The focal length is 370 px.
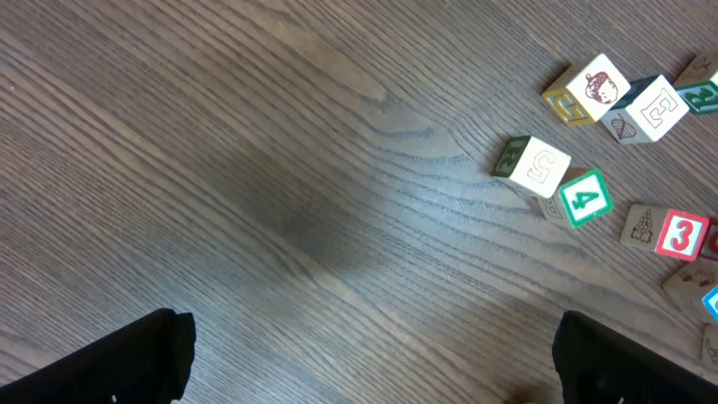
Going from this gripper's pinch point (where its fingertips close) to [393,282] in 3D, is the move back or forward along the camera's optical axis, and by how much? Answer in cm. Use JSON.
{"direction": "forward", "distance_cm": 16.5}

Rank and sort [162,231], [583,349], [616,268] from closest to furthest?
1. [583,349]
2. [162,231]
3. [616,268]

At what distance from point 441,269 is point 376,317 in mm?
58

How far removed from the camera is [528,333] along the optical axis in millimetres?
271

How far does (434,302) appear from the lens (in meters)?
0.264

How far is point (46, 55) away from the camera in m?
0.231

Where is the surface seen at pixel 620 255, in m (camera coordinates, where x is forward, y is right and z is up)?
(0.268, 0.194, -0.039)

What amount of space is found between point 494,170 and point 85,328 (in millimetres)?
306

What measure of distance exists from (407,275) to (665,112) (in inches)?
7.64

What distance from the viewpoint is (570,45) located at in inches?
9.83

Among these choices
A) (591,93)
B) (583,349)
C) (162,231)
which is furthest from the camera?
(162,231)

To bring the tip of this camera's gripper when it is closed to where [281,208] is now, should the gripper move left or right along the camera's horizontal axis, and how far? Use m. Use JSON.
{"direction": "left", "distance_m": 0.053}

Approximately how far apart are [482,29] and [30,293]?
14.02 inches

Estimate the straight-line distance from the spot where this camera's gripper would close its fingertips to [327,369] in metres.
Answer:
0.192

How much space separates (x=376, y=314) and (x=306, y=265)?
0.202ft

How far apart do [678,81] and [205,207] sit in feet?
1.116

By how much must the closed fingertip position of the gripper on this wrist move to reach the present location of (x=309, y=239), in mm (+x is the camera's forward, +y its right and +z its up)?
(158, -35, 8)

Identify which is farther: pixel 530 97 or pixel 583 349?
pixel 530 97

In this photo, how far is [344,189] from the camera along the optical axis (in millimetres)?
251

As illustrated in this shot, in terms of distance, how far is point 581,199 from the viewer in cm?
22.9

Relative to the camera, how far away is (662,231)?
23.4 cm

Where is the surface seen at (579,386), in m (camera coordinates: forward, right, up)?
(0.079, 0.048, -0.040)

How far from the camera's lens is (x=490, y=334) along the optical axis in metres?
0.269

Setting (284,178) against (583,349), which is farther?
(284,178)

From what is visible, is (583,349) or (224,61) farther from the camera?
(224,61)

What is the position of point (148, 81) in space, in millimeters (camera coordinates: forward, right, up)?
(236, -139, 79)

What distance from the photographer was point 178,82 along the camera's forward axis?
23.8cm
